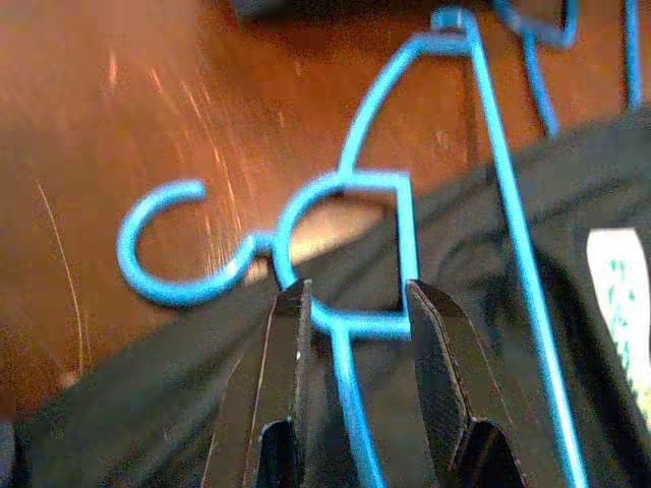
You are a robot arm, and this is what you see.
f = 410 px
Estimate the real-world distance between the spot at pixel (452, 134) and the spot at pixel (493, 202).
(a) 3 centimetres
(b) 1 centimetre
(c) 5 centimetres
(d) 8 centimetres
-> (c) 5 centimetres
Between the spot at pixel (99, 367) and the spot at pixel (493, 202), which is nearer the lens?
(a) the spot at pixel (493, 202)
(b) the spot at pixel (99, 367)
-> (b) the spot at pixel (99, 367)
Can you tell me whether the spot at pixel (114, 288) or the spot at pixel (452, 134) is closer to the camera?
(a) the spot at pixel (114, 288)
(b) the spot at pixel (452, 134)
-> (a) the spot at pixel (114, 288)
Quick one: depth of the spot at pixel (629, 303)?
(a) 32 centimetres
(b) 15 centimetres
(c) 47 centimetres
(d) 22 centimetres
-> (b) 15 centimetres
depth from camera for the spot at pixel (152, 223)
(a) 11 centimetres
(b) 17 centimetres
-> (b) 17 centimetres
